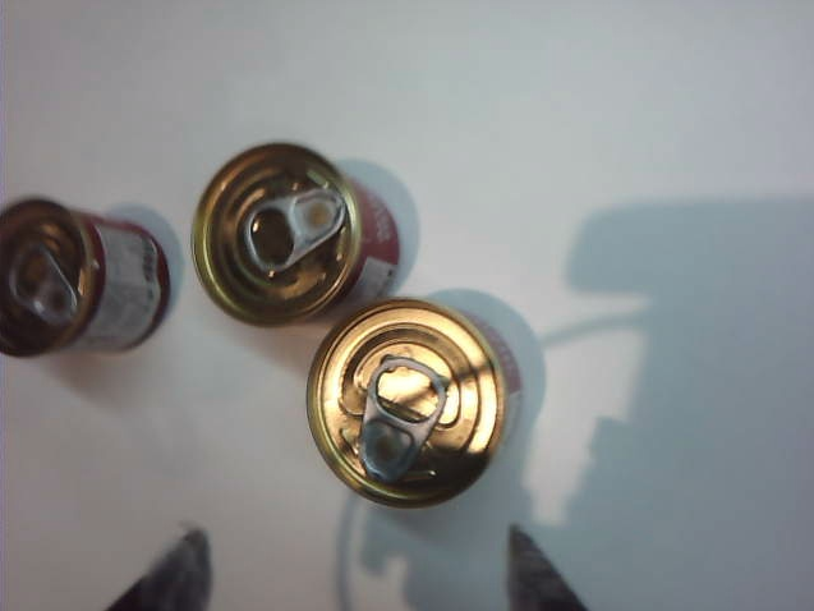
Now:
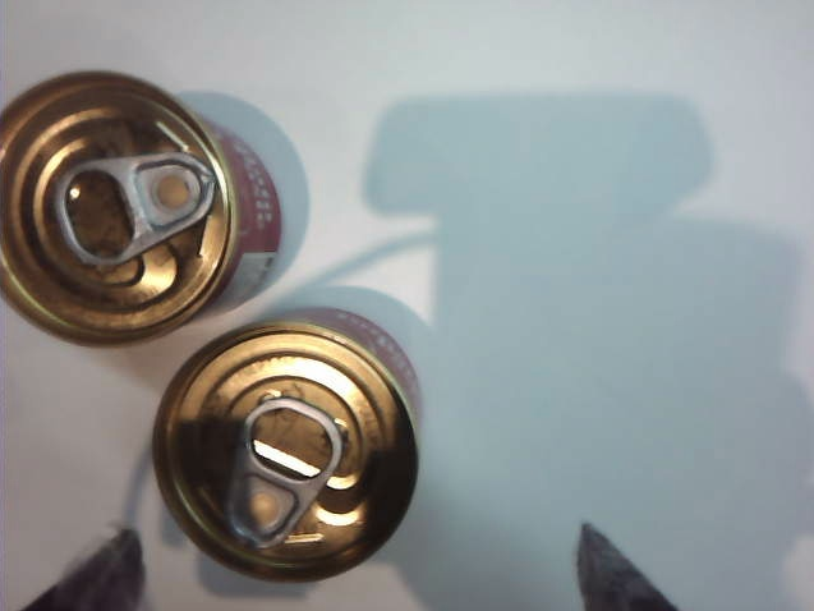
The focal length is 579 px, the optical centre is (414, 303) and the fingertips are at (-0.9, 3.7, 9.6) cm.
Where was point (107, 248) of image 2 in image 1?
[277, 258]
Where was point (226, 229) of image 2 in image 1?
[352, 237]
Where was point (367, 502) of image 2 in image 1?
[465, 445]
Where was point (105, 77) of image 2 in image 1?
[276, 146]
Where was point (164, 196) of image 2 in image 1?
[312, 219]
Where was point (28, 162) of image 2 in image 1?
[229, 208]
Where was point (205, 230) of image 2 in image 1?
[339, 241]
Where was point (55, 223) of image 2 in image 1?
[244, 245]
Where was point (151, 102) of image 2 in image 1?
[304, 159]
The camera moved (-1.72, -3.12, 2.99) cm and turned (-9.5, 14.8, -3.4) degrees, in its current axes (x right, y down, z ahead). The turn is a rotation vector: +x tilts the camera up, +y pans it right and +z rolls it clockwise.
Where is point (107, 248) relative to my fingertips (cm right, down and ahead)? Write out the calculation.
Match in image 1: (277, 258)
Lens distortion: small
Corrected for the turn = (277, 258) rotated by (9.5, -14.8, 3.4) degrees = (104, 135)
Disparity in y = 135 - 248 = -113 px
Pixels from centre = 135 - 303 = -168 px
Depth = (focal length · move down - pixels from centre · move ahead) / disparity = (579 · (-3.12) - (-168) · 2.99) / (-113) = (-1806.48 - (-502.32)) / (-113) = -1304.16 / (-113) = 11.5 cm
Right of the camera = (x - centre x) · depth / focal length = (107 - 414) · 11.5 / 579 = -6.1 cm
Down from the camera = (y - centre y) · depth / focal length = (248 - 303) · 11.5 / 579 = -1.1 cm
Offset = (right, down, depth) - fingertips = (-6.1, -1.1, 11.5) - (-0.9, 3.7, 9.6) = (-5.2, -4.8, 1.9) cm
Between the fingers? no
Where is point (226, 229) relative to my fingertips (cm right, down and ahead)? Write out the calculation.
Match in image 1: (352, 237)
Lens distortion: small
Corrected for the turn = (352, 237) rotated by (9.5, -14.8, 3.4) degrees = (195, 120)
Disparity in y = 120 - 229 = -109 px
Pixels from centre = 120 - 303 = -183 px
Depth = (focal length · move down - pixels from centre · move ahead) / disparity = (579 · (-3.12) - (-183) · 2.99) / (-109) = (-1806.48 - (-547.17)) / (-109) = -1259.31 / (-109) = 11.6 cm
Right of the camera = (x - centre x) · depth / focal length = (226 - 414) · 11.6 / 579 = -3.8 cm
Down from the camera = (y - centre y) · depth / focal length = (229 - 303) · 11.6 / 579 = -1.5 cm
Offset = (right, down, depth) - fingertips = (-3.8, -1.5, 11.6) - (-0.9, 3.7, 9.6) = (-2.9, -5.2, 2.0) cm
Between the fingers? no
